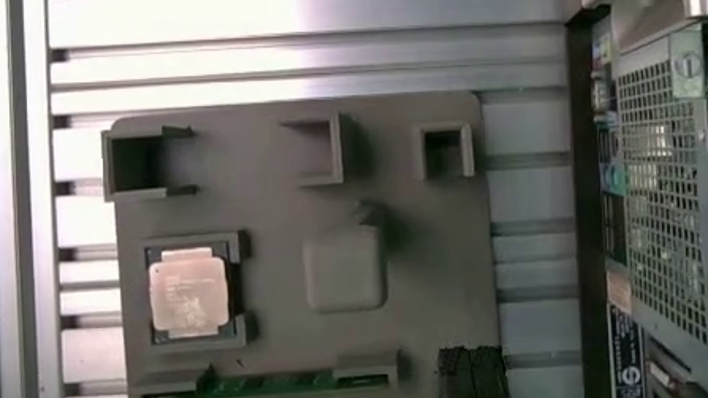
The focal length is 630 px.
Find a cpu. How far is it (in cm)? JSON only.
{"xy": [187, 294], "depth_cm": 34.9}
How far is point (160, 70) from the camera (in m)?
0.376
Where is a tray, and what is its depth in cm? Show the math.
Position in the image: (418, 230)
Edge pixels: (121, 308), (493, 272)
Size in the image = √((493 - 121)² + (308 - 272)²) = 374 px
Actual size ≈ 21.8 cm
Distance = focal length × actual size / size in the image = 630 × 21.8 / 374 = 36.7 cm
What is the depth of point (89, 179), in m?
0.374
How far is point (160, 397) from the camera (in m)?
0.340
